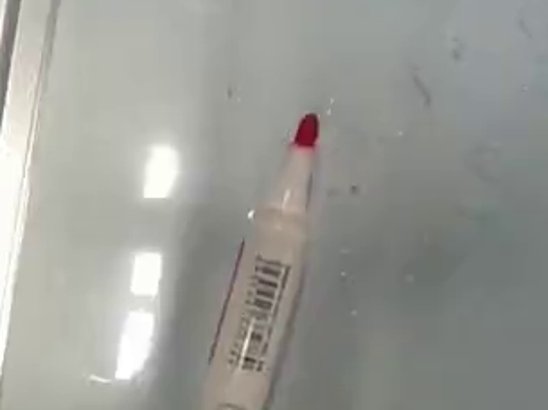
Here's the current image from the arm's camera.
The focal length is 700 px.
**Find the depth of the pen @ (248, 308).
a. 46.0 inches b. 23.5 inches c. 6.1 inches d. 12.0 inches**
c

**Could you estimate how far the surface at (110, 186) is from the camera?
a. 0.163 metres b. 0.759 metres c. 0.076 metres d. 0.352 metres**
a

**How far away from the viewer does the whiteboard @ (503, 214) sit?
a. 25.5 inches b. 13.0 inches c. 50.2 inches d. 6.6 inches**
d

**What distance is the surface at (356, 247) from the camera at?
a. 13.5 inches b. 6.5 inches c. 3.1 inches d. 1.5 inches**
b

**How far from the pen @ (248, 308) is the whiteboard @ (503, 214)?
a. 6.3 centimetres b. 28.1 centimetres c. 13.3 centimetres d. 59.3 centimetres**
a

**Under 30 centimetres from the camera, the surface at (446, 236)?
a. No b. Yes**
b

